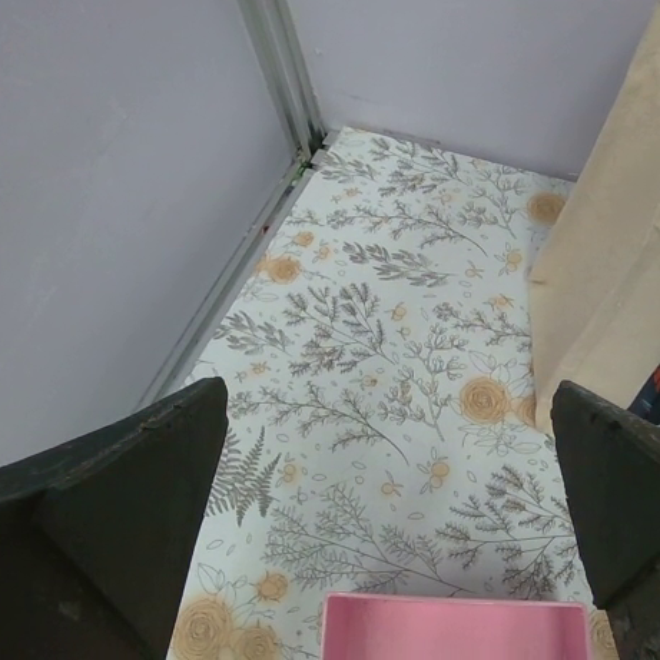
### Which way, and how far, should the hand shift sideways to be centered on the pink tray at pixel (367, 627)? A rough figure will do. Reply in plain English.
I'd say 15mm to the left.

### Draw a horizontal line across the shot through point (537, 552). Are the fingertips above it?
Yes.

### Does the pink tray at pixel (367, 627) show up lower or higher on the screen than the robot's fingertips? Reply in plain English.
In the photo, the pink tray at pixel (367, 627) appears lower than the robot's fingertips.

